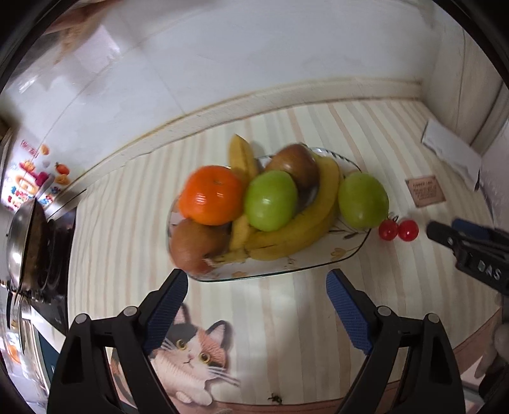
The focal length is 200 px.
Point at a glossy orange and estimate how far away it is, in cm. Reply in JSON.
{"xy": [211, 197], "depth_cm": 18.0}
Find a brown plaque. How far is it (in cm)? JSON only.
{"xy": [421, 194], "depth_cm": 21.5}
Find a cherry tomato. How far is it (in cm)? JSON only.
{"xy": [409, 229], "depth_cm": 18.7}
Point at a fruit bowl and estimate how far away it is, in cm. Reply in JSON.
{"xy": [343, 240], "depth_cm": 21.2}
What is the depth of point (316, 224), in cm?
20.2
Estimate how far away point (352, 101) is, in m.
0.317
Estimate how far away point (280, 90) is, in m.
0.310
